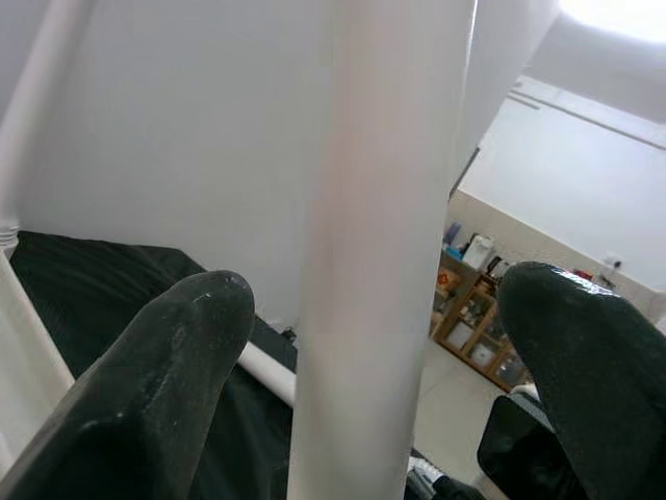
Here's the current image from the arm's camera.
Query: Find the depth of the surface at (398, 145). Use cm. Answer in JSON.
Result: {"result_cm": 9}
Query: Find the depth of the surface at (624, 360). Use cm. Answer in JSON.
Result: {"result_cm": 6}
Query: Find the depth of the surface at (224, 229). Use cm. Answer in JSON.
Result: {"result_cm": 85}
